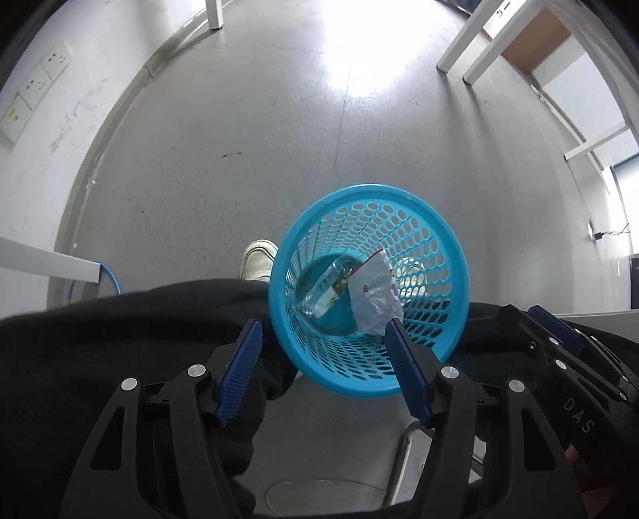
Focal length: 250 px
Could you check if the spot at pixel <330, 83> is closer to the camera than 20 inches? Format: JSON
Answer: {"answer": false}
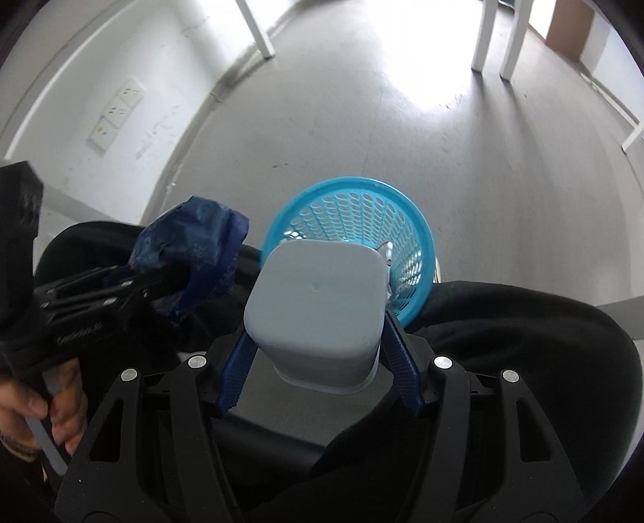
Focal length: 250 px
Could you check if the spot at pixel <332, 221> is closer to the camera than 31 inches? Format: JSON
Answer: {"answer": true}
